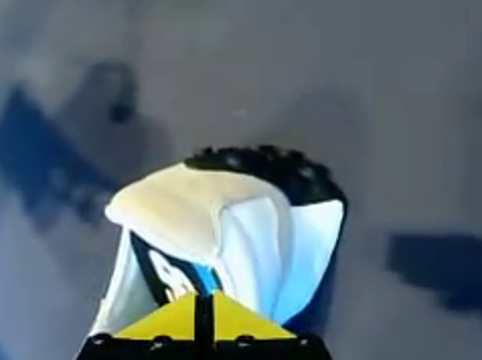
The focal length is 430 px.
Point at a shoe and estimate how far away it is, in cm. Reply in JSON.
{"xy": [239, 221], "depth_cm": 18.1}
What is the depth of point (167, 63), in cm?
32.5
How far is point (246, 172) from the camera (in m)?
0.202
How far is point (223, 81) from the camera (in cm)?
29.1
